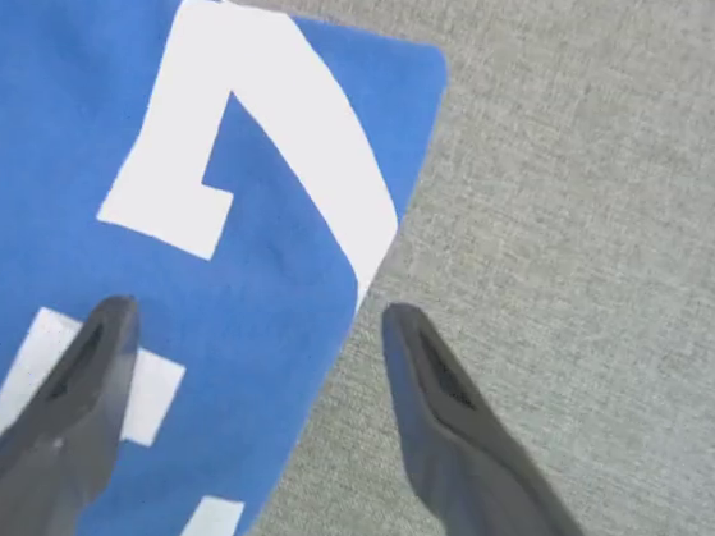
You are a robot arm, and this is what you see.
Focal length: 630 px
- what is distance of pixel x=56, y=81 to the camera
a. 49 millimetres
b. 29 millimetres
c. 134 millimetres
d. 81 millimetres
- c.
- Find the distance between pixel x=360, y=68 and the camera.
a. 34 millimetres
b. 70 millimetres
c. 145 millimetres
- c.
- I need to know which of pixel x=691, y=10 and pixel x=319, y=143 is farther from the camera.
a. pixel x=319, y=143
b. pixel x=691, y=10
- b.
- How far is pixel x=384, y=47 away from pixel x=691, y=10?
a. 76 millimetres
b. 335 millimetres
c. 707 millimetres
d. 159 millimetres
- a.
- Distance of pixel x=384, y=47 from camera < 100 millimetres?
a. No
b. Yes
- a.
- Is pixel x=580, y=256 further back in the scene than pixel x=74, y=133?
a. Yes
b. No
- a.
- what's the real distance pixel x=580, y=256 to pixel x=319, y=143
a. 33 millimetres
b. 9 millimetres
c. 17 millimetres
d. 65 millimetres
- d.
